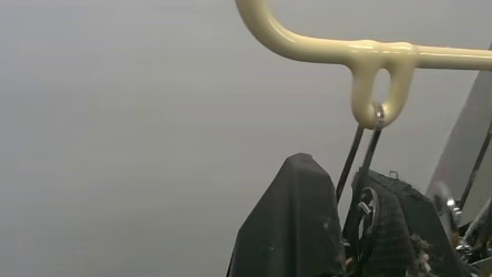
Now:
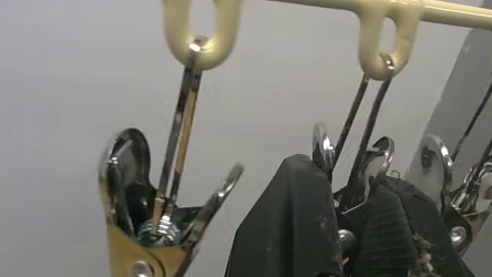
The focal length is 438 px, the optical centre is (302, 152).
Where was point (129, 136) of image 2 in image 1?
moved
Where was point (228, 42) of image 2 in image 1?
moved
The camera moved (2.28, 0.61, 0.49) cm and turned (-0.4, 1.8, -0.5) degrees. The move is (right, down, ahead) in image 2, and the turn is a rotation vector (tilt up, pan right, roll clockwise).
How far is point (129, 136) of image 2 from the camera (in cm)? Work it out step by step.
Match in image 1: it moved, so can't triangulate
Depth ≈ 10.4 cm
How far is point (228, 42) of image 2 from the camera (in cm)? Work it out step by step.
Match in image 1: it moved, so can't triangulate
Depth ≈ 8.8 cm
